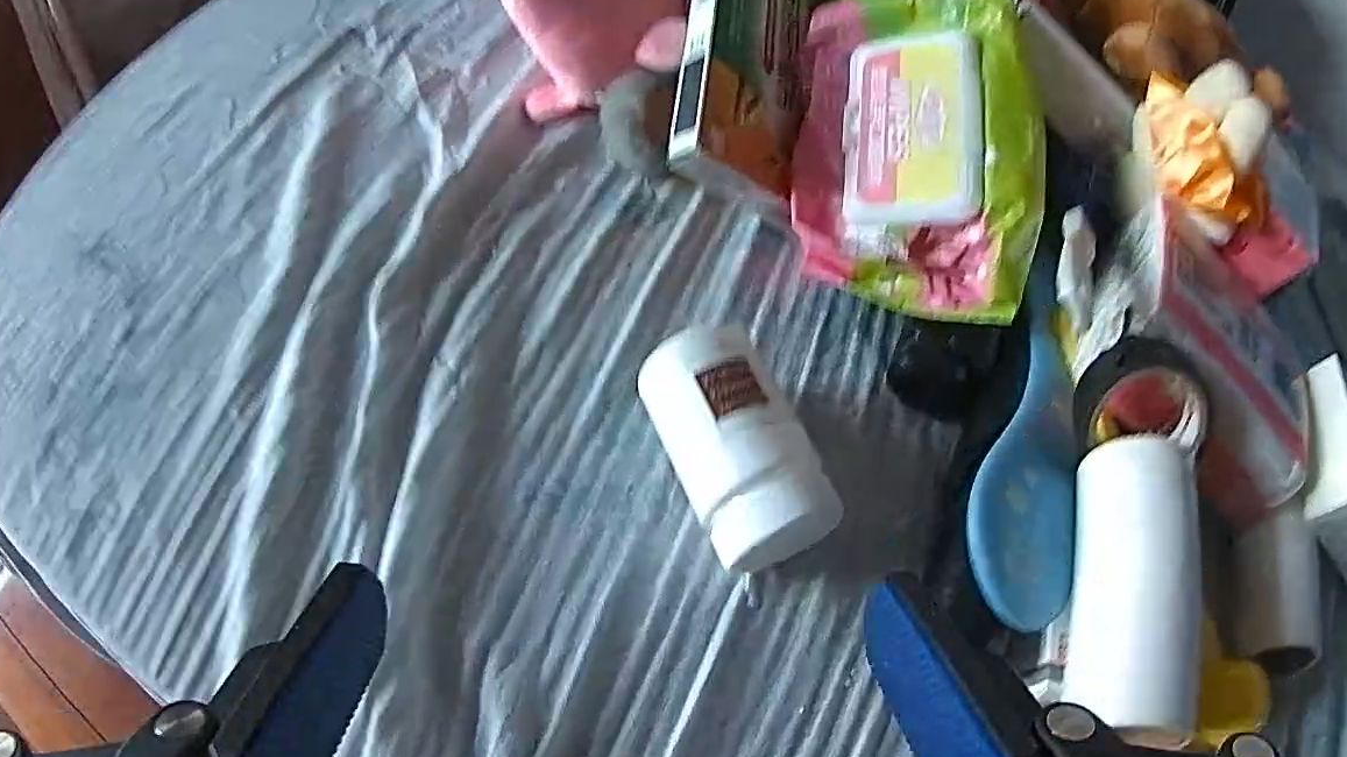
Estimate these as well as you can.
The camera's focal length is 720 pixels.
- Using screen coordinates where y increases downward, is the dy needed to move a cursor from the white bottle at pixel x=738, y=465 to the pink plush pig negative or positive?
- Negative
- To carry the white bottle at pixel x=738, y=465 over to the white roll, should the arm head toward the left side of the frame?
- No
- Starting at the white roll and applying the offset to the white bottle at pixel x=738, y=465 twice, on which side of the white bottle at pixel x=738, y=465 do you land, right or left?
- Left
